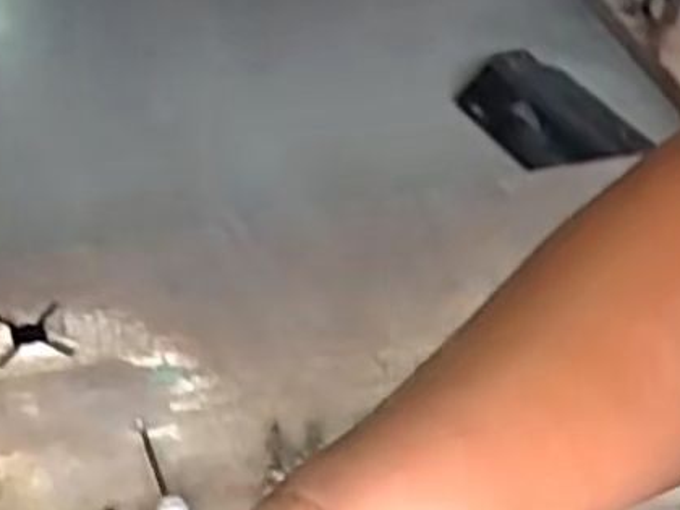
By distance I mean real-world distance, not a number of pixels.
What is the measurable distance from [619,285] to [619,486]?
56 mm

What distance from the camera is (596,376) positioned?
311 millimetres

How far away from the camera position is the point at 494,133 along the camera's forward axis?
7.374ft

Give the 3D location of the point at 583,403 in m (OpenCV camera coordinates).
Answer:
(0.062, 0.040, 0.307)

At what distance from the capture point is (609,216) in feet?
1.18

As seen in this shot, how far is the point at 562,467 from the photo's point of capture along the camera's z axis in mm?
301

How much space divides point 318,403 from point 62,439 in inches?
9.77

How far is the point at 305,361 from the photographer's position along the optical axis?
1.13m

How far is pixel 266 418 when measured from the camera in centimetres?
106.8

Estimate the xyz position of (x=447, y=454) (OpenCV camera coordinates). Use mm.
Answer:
(26, 51, 289)

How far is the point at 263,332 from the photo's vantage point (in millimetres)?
1153

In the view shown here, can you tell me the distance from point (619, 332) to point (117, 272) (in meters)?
0.93

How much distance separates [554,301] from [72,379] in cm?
81.2

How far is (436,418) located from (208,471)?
29.31 inches

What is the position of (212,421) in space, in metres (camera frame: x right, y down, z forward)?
(-0.122, 0.160, 1.060)

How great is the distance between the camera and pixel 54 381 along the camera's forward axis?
3.504ft

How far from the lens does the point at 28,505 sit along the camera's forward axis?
0.96 m

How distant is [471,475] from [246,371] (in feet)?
2.74
